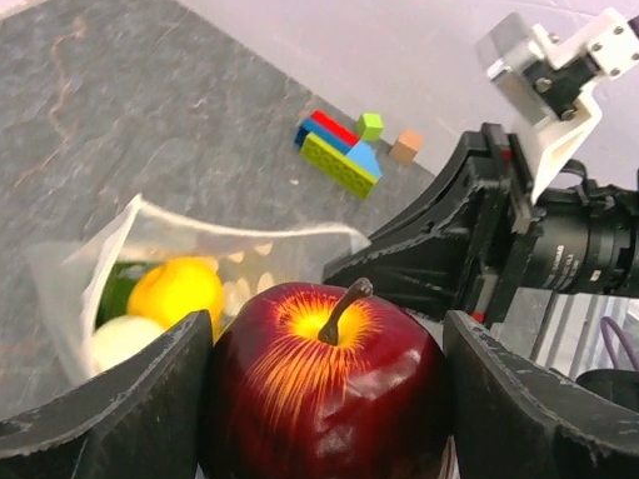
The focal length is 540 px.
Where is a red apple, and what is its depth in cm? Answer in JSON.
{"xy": [327, 448], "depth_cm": 10.9}
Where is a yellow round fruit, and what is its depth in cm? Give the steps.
Location: (179, 287)
Opposite edges: (134, 287), (222, 298)
Apparent size = sqrt((222 - 134)^2 + (298 - 287)^2) = 89 px
Real size: about 6.5 cm
Distance = focal length * real size / apparent size = 540 * 6.5 / 89 = 39.4 cm
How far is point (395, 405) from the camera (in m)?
0.116
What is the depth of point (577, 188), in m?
0.288
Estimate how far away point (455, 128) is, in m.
0.687
